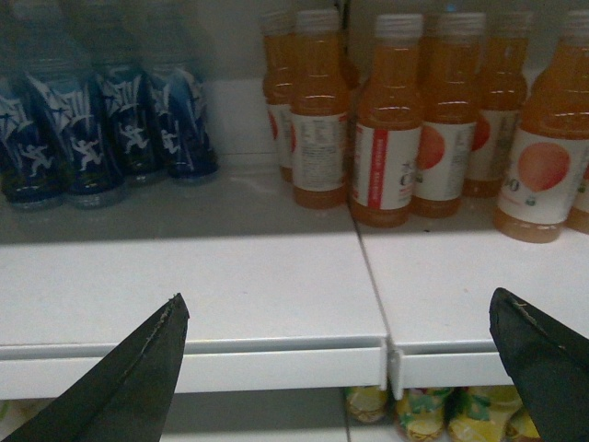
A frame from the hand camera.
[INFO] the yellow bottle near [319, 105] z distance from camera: 37 cm.
